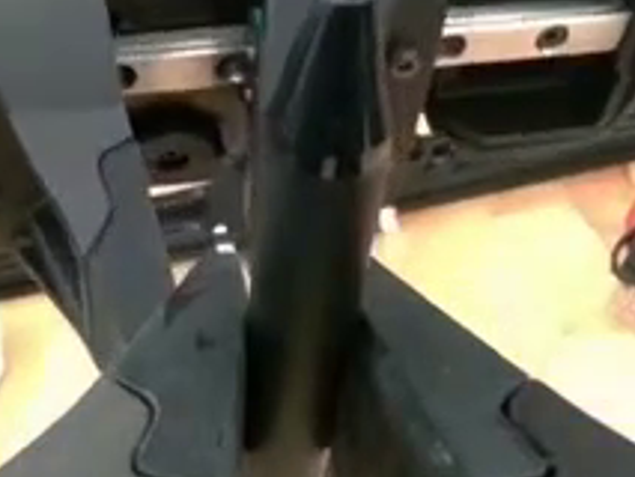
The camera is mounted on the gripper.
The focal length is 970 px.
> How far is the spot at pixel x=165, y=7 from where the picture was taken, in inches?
6.7 in
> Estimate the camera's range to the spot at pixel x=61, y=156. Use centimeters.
15.5 cm
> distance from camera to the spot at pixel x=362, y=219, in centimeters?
8.3 cm
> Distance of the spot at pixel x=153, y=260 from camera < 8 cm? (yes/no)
No
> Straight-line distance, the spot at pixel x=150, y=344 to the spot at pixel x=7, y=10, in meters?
0.092 m
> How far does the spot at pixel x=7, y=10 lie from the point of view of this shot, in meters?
0.150 m
